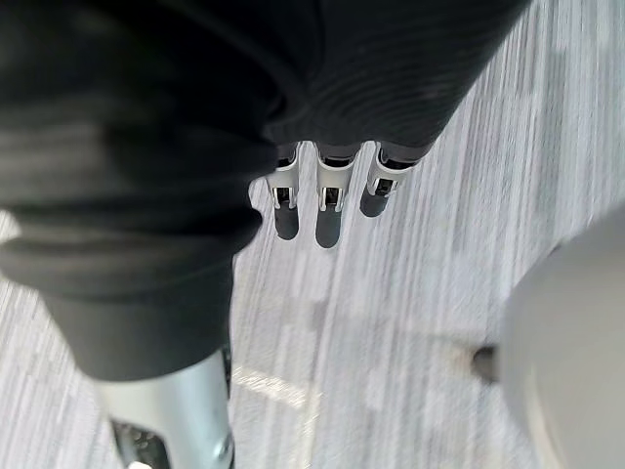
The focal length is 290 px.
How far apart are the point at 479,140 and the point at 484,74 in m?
0.137

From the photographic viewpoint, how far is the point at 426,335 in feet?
1.653

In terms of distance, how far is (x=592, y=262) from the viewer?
0.161m

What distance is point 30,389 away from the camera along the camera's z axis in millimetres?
1026

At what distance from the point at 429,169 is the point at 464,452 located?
47.9 centimetres

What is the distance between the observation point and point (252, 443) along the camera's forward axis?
603 millimetres

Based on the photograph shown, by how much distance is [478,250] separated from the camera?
0.498 m

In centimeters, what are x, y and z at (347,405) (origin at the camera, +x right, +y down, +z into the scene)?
(8.0, 29.4, 53.7)

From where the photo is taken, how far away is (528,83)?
51.9 centimetres

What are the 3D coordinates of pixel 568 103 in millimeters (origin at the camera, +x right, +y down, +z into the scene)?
(448, -240, 486)

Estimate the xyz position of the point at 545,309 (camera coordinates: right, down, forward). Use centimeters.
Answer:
(14.9, 3.9, 17.9)

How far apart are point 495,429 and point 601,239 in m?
0.411

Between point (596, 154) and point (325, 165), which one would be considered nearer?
point (325, 165)

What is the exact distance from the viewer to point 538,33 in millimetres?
529

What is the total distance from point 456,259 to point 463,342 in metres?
0.138

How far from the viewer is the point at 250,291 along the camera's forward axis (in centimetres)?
68.5

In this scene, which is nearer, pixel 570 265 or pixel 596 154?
pixel 570 265

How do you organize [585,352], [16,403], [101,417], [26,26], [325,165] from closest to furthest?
[26,26] → [325,165] → [585,352] → [101,417] → [16,403]

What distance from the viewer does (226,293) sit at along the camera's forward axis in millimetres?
62

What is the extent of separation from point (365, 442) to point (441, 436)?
12.7 centimetres

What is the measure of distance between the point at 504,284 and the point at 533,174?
19.2 cm

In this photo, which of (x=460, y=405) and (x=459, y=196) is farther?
(x=459, y=196)

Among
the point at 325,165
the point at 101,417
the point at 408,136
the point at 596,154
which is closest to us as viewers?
the point at 408,136
